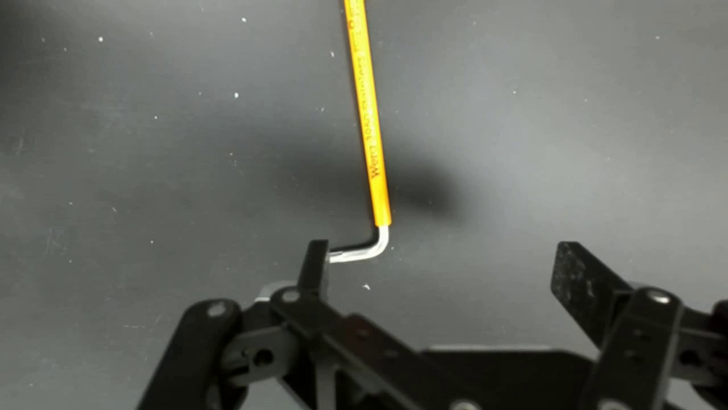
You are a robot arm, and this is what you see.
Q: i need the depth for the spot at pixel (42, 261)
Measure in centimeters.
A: 20.0 cm
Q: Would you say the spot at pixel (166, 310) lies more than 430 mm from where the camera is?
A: No
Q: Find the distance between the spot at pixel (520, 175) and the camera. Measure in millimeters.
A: 210 mm
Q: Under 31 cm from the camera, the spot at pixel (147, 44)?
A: Yes
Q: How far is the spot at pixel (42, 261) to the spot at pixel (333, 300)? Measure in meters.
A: 0.141 m
